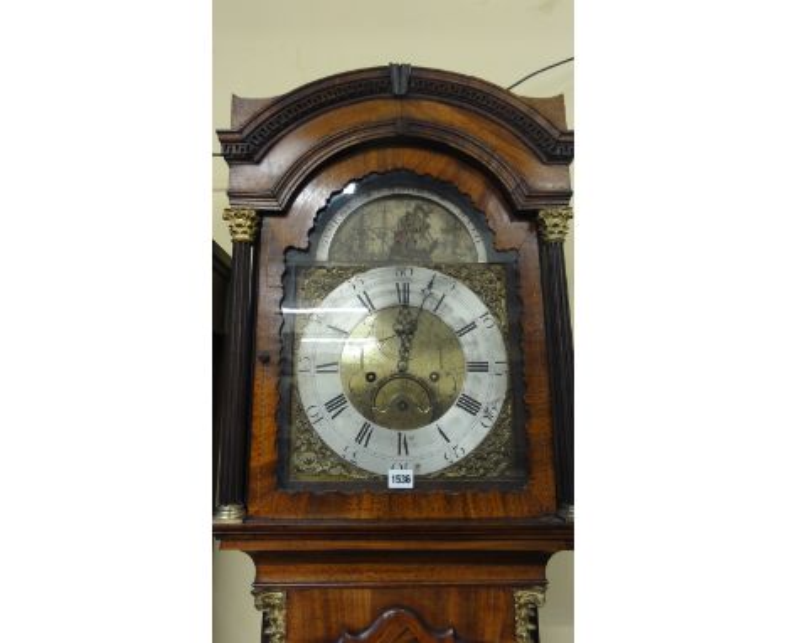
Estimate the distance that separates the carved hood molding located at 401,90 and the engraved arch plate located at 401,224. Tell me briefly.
The distance is about 0.19 meters.

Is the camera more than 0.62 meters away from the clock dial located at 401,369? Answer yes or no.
yes

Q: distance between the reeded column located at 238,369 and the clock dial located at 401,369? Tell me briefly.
Best guess: 0.23 meters.

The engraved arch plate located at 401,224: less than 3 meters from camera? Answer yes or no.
yes

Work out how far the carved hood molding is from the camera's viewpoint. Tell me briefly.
Looks like 1.40 meters.

